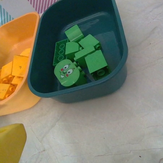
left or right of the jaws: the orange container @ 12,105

left

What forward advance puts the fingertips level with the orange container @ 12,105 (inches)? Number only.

5.1

